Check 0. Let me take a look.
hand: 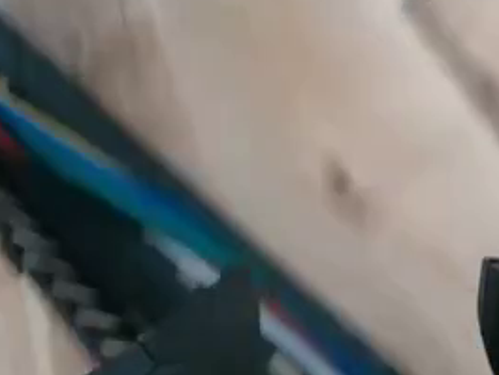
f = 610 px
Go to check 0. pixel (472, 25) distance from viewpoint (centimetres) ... 20.7
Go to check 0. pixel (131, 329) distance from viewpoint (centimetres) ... 21.1
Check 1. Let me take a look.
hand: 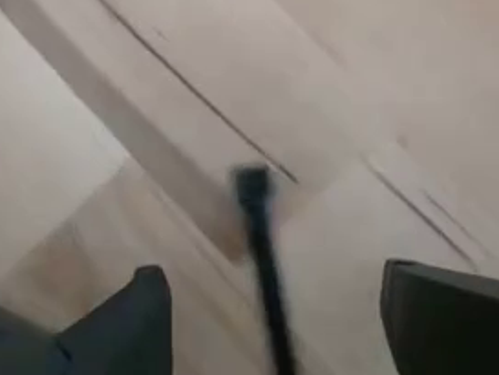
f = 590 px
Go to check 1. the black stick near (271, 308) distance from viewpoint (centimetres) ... 11.9
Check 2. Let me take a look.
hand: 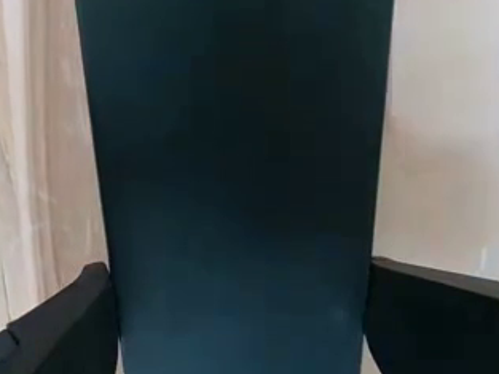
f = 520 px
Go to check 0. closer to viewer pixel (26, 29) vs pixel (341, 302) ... pixel (341, 302)
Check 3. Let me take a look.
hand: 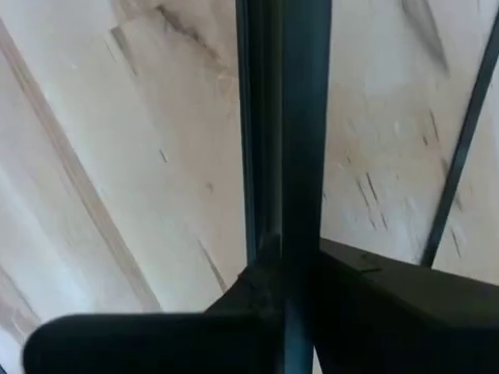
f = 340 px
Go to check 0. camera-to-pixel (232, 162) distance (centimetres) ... 22.7
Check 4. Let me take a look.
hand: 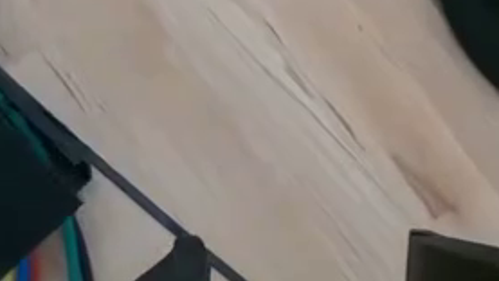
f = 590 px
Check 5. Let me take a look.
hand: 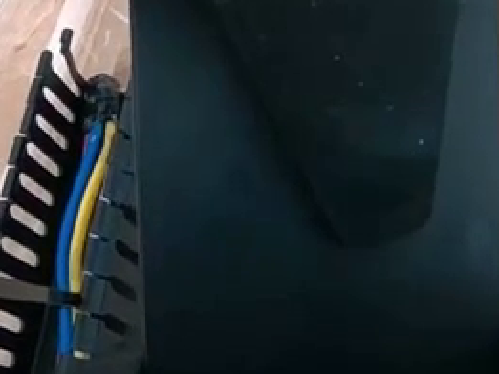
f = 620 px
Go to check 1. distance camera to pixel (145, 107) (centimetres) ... 12.4
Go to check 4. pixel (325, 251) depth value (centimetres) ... 26.8
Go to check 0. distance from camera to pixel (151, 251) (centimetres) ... 21.9
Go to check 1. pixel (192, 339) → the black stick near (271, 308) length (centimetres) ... 1.7
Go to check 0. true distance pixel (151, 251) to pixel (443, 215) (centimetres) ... 10.1
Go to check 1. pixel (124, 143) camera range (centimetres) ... 12.3
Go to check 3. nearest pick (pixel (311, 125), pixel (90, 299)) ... pixel (311, 125)
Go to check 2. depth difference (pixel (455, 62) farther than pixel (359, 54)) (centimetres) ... 8.2
